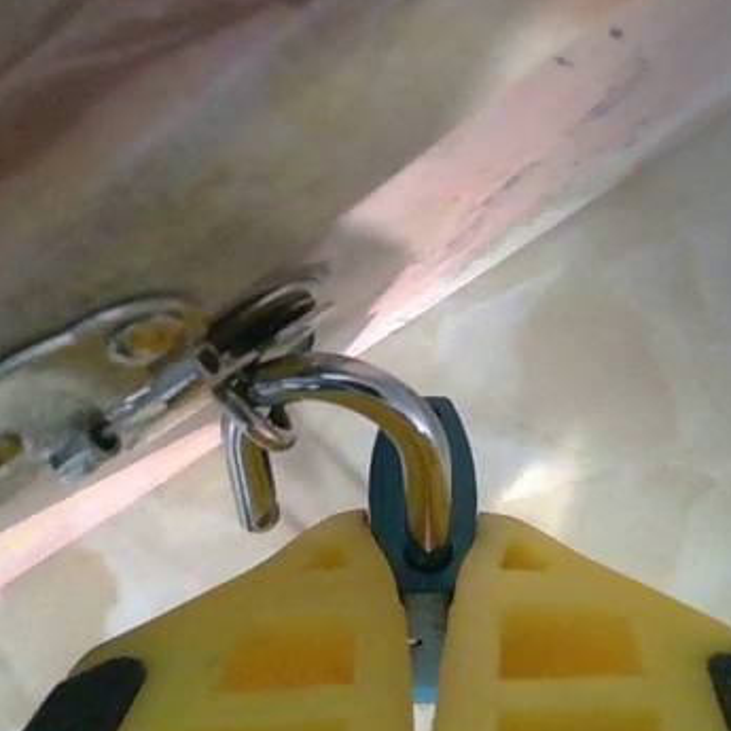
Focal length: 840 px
(1) The padlock located at (407, 494) closer than 0.03 m to the fingertips? Format: JSON
Solution: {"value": true}
